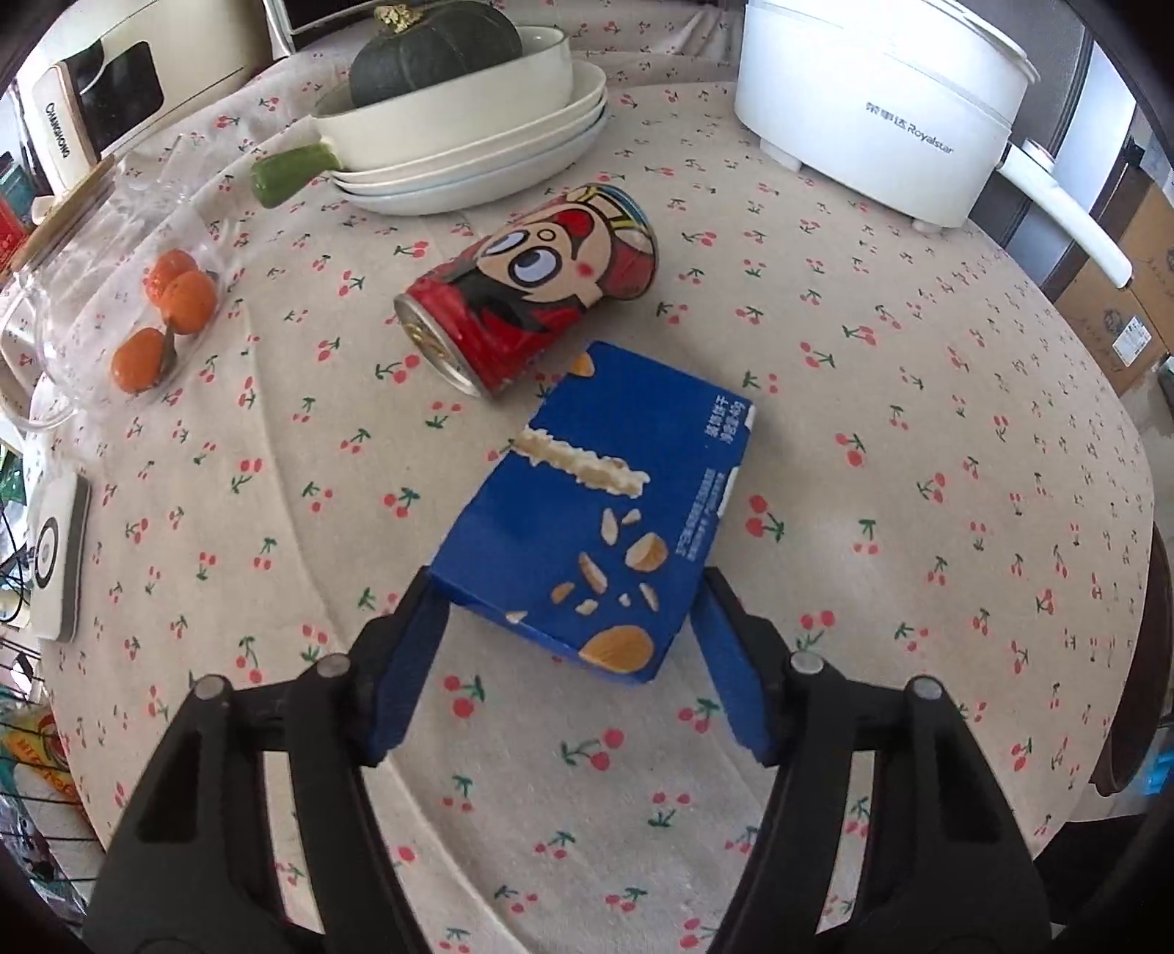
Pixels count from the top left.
Prompt: Estimate depth: the blue biscuit box. Reply in plain English.
Response: Maybe 10.6 cm.

Prompt: width check, the blue biscuit box vs 3 cm: is it wider
Write 1 for yes and 0 for no.
Response: 1

Prompt: How far away does the can sit from the point where this was shot? Reply in plain English.
Response: Depth: 12.2 cm.

